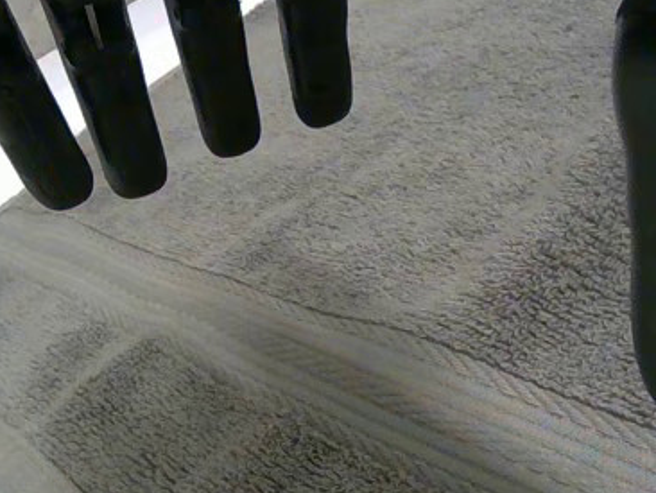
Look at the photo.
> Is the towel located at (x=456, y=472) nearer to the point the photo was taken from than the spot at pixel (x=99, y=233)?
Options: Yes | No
Yes
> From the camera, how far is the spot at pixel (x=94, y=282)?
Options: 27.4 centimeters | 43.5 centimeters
27.4 centimeters
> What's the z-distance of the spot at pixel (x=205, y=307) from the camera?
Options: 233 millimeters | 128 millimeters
233 millimeters
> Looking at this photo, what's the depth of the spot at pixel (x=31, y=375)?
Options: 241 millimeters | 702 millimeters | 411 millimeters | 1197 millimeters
241 millimeters
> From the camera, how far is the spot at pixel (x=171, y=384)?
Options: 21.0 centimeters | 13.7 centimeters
21.0 centimeters
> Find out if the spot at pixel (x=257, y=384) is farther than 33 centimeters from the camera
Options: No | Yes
No
